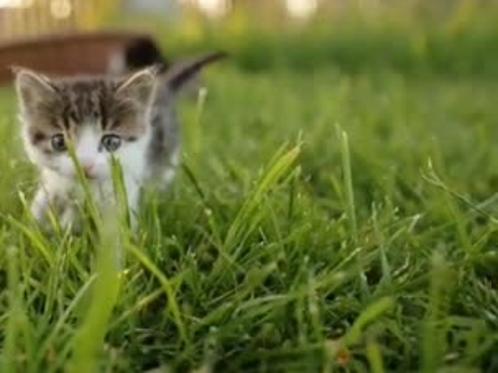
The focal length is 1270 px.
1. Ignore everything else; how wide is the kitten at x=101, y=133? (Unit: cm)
It's about 9.4 centimeters across.
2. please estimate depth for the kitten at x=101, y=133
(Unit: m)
Around 0.728 meters.
